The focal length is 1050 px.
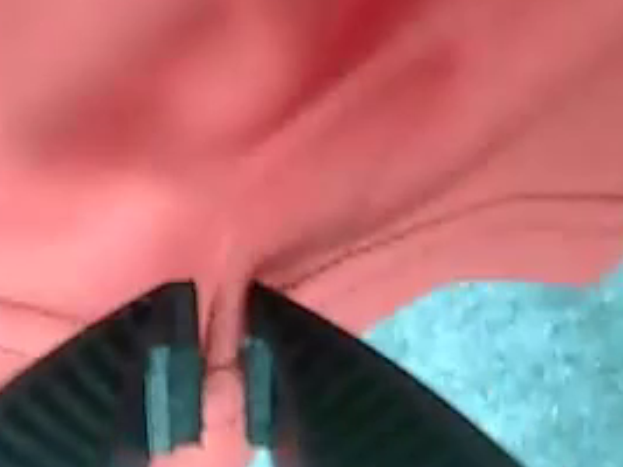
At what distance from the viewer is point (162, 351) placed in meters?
0.120

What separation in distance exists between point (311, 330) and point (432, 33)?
1.86 inches

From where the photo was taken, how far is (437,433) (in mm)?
105

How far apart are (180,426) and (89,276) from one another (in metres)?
0.042

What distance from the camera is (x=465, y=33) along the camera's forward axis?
0.472ft

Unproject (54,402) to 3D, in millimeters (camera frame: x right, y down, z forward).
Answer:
(-26, 17, 109)

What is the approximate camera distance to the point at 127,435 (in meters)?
0.109

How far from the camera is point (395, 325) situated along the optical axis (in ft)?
0.612

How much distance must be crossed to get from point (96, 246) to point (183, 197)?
0.051 feet

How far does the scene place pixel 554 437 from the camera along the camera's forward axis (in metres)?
0.199

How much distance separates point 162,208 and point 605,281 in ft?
0.258

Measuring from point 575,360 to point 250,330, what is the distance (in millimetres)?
83

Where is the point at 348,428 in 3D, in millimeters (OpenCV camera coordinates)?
(4, 19, 107)

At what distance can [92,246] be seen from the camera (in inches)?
6.24

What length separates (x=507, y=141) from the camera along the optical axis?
0.151m

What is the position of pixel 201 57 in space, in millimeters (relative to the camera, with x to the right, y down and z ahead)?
(-16, -25, 147)

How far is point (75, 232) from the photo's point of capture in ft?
0.518
